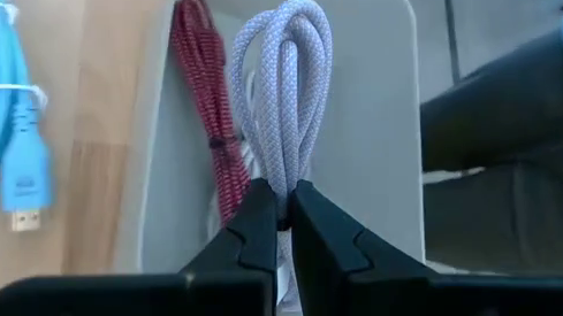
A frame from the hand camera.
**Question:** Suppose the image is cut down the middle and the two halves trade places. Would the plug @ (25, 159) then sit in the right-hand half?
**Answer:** yes

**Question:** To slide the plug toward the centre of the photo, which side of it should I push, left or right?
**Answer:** left

